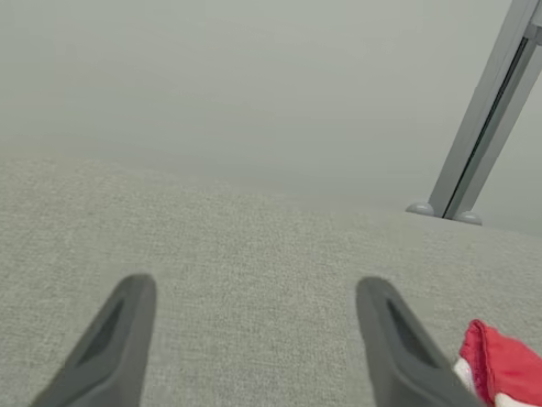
What is the distance between the camera and the surface at (281, 391), in cm?
23.3 centimeters

What is the distance between the camera and the surface at (366, 34), in cm?
65.1 centimeters

What is the distance between the camera and the surface at (421, 240), in cm?
39.4 centimeters

What is the distance between the camera and the surface at (56, 237), in cm?
30.9 centimeters

What is the distance between the camera and the surface at (246, 160), in cm?
73.2 centimeters

